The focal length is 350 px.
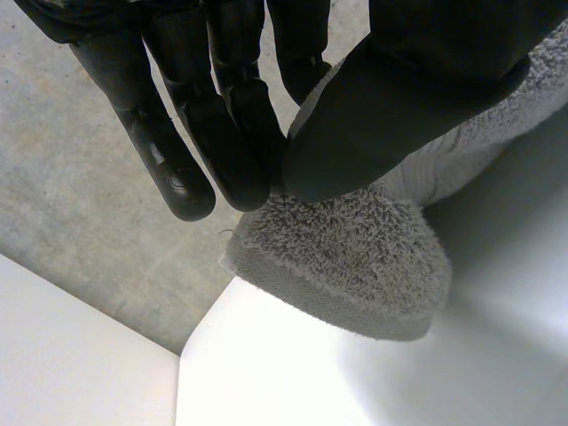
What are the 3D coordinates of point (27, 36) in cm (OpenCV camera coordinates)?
(-40.0, -27.9, 53.8)

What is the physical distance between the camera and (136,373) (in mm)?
521

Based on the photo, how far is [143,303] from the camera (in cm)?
64.0

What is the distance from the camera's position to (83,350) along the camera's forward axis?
1.611 ft

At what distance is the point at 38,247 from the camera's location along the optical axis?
1.915ft

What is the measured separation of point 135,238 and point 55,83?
0.281m

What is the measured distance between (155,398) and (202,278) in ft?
0.725

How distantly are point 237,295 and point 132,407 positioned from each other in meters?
0.215

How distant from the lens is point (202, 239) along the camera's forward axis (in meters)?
0.651

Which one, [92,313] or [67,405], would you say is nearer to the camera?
[67,405]

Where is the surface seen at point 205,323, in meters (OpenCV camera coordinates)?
(-0.145, 0.197, 0.636)

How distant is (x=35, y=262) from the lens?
1.923 ft

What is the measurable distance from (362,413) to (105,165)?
0.552 meters

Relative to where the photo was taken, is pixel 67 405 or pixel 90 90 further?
pixel 90 90

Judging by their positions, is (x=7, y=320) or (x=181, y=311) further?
(x=181, y=311)

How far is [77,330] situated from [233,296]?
240 mm

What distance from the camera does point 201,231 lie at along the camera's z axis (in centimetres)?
64.8

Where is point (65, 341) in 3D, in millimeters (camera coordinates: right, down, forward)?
(-307, 175, 482)

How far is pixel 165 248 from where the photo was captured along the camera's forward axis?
636 millimetres

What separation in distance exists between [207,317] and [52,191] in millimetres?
342

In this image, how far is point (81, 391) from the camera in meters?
0.424
